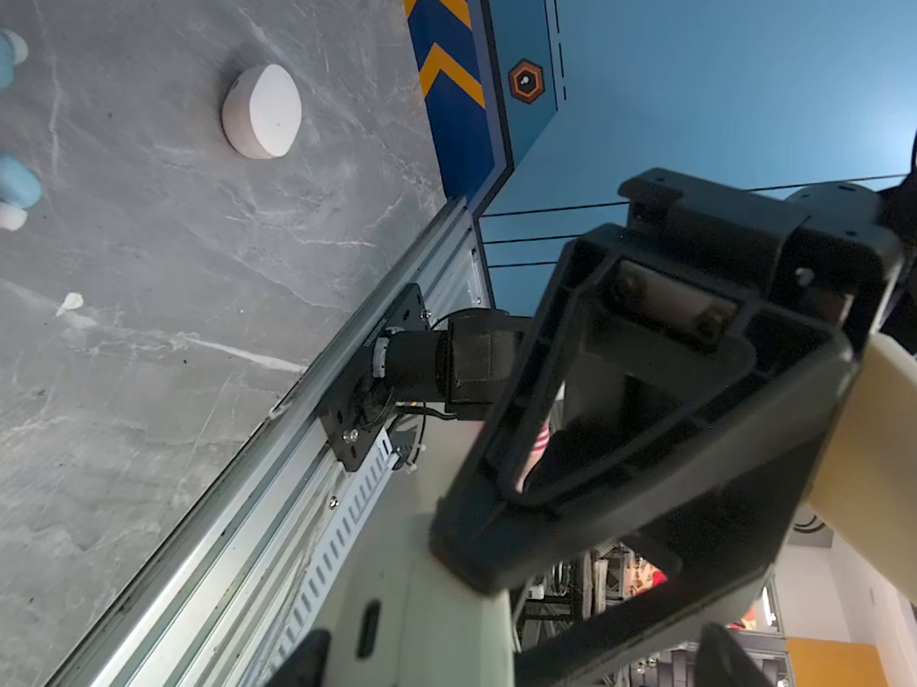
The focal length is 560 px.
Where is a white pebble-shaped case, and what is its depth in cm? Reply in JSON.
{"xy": [261, 112], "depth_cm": 33.9}
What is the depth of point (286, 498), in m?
0.39
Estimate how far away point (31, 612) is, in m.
0.23
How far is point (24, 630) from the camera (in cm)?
23.0
